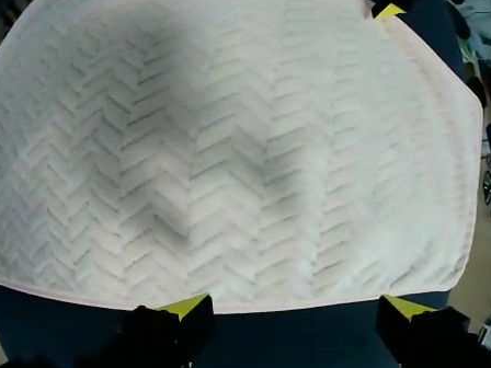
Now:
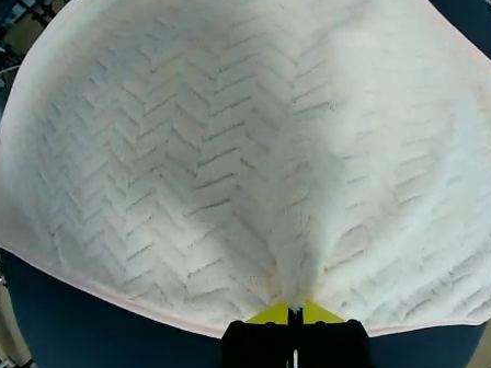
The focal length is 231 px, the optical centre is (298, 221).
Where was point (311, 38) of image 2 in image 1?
[299, 49]
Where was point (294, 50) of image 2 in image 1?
[284, 60]
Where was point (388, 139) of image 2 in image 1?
[363, 144]
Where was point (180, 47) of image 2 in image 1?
[171, 49]
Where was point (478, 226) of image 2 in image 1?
[436, 212]
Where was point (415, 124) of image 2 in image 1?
[385, 129]
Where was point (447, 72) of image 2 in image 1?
[413, 81]
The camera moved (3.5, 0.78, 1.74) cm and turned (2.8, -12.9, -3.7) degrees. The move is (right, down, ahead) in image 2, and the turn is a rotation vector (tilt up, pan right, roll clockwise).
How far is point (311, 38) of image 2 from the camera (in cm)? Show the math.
Match in image 1: (299, 49)
Lens distortion: too large to triangulate
Depth: about 14.0 cm
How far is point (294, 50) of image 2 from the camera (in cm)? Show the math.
Match in image 1: (284, 60)
Lens distortion: too large to triangulate
Depth: about 14.0 cm
